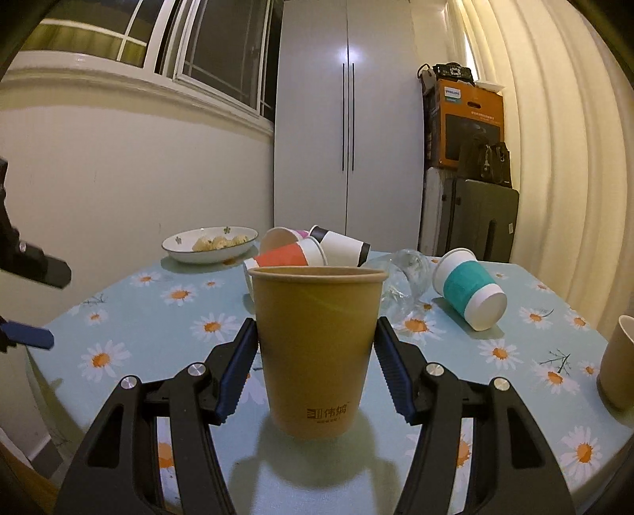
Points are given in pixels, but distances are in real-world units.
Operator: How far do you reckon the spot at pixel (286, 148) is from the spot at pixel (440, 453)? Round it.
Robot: 173 cm.
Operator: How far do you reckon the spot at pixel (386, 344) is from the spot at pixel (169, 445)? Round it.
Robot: 15 cm.
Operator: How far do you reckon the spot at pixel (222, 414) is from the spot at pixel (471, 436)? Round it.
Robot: 16 cm.
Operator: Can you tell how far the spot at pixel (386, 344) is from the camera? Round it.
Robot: 10 cm.
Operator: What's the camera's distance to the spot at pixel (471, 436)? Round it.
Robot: 11 cm.
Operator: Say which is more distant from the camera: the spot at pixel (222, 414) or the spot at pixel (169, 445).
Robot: The spot at pixel (169, 445).
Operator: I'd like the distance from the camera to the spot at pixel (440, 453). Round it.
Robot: 4 cm.
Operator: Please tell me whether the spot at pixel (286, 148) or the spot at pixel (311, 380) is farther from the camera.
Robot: The spot at pixel (286, 148).
